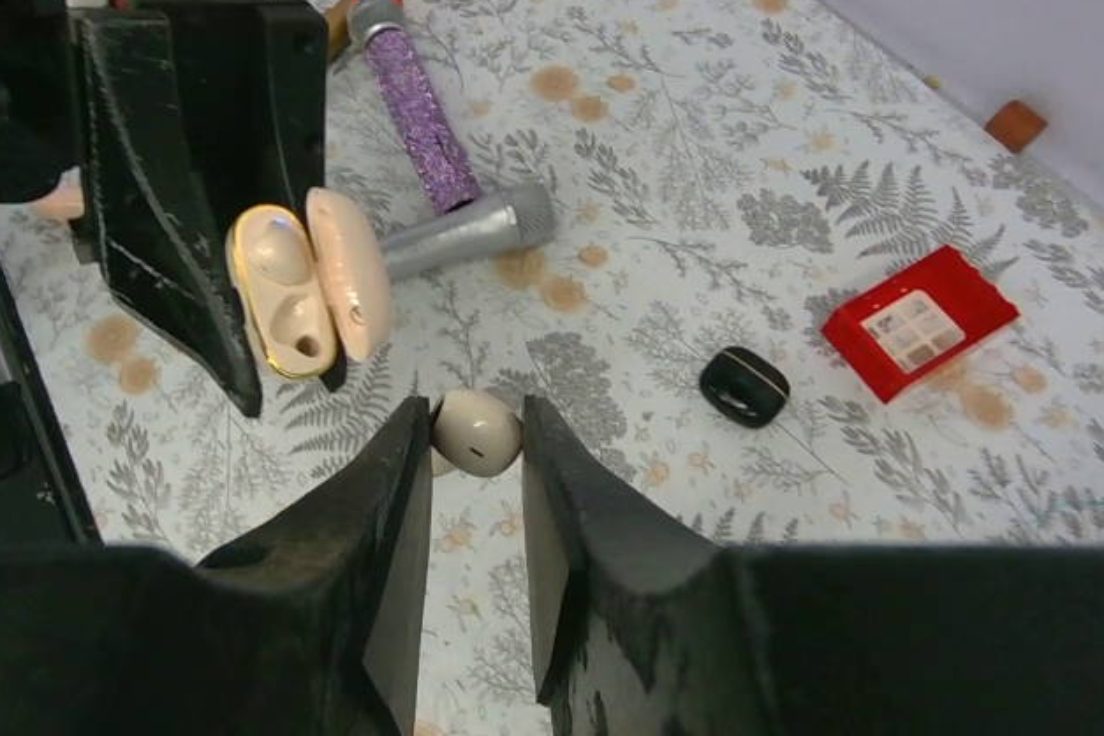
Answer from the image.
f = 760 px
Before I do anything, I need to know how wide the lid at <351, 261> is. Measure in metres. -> 0.019 m.
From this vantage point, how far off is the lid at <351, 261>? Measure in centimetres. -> 21.9 cm.
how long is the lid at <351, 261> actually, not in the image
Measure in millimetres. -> 48 mm.
